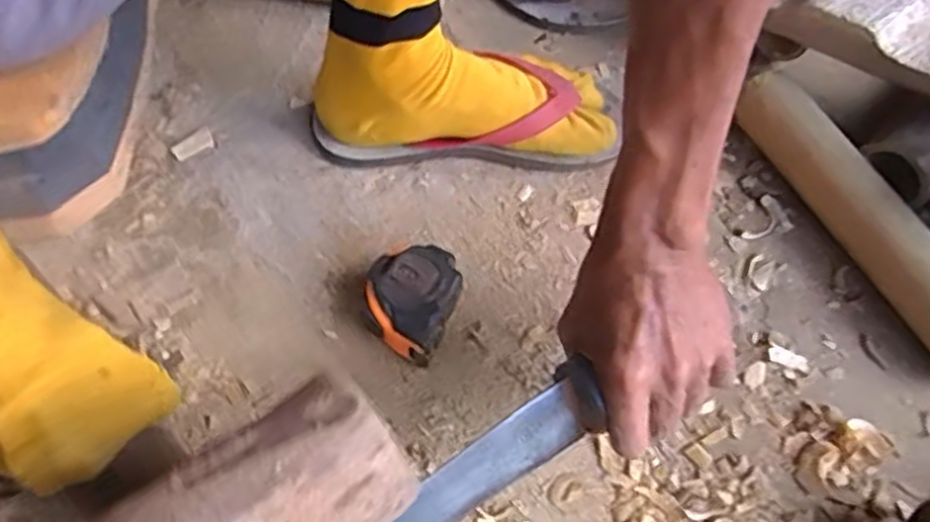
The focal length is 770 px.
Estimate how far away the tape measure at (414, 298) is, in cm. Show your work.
Edge pixels: (419, 244), (419, 366)
Physical size ≈ 7.9 cm
Apparent size = 366 - 244 = 122 px
Distance = focal length * physical size / apparent size = 770 * 7.9 / 122 = 49.9 cm
